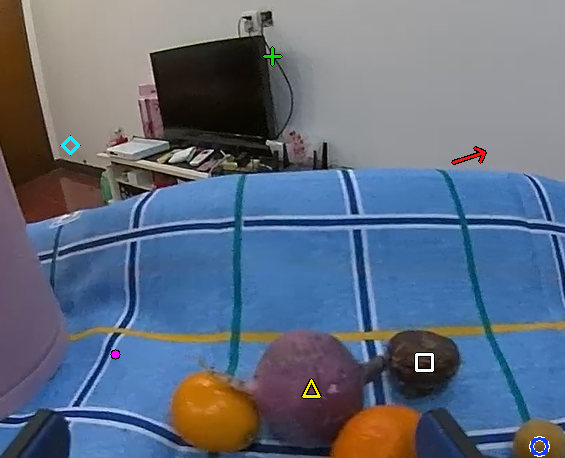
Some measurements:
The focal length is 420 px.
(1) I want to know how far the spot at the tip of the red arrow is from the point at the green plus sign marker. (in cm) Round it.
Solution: 95 centimetres
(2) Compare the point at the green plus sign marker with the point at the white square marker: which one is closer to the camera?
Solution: the point at the white square marker
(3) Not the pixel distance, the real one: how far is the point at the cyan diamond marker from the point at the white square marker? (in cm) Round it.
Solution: 407 centimetres
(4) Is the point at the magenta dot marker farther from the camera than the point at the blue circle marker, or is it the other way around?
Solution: the point at the magenta dot marker
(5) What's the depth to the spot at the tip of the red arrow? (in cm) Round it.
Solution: 125 centimetres
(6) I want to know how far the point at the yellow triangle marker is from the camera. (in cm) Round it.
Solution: 15 centimetres
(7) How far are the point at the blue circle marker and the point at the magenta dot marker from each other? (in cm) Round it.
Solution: 23 centimetres
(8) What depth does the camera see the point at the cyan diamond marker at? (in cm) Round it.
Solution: 357 centimetres
